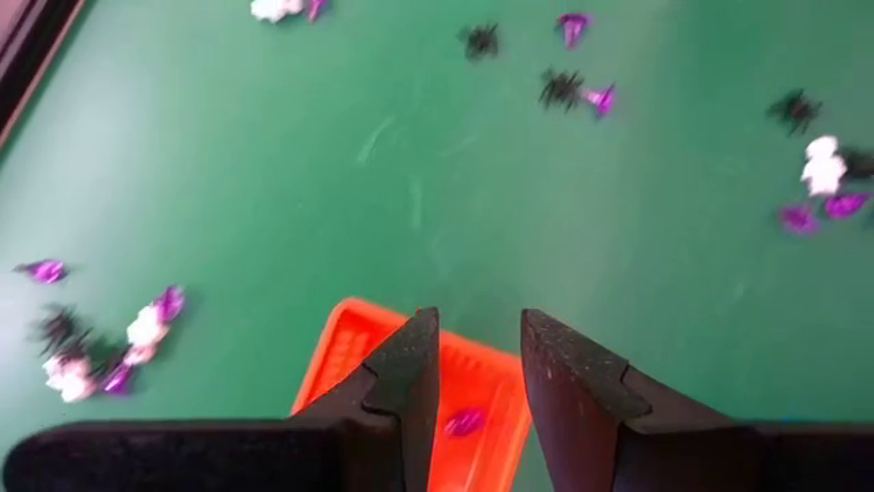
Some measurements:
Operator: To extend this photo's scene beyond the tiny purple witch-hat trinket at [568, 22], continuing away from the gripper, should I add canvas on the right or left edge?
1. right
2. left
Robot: 1
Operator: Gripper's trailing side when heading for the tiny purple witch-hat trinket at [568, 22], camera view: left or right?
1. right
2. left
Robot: 2
